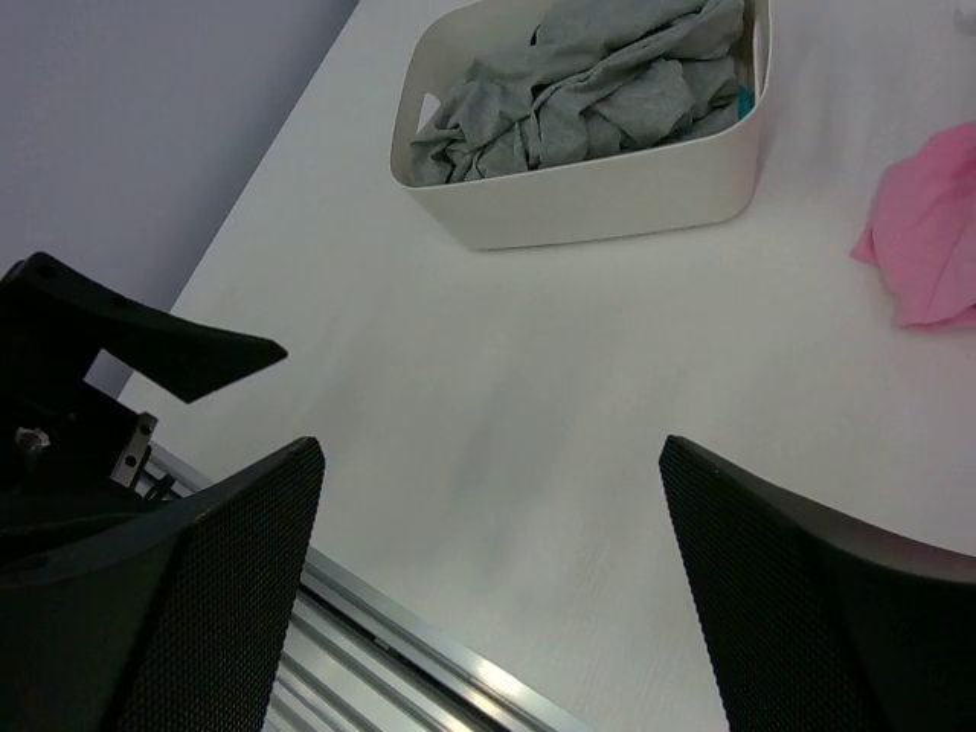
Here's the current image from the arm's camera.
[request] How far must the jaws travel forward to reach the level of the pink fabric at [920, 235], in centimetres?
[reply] Roughly 22.7 centimetres.
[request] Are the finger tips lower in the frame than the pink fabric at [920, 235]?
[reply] Yes.
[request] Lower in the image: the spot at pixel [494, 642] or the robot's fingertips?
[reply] The spot at pixel [494, 642].
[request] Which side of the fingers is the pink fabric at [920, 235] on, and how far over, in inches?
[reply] 10.8 inches right.
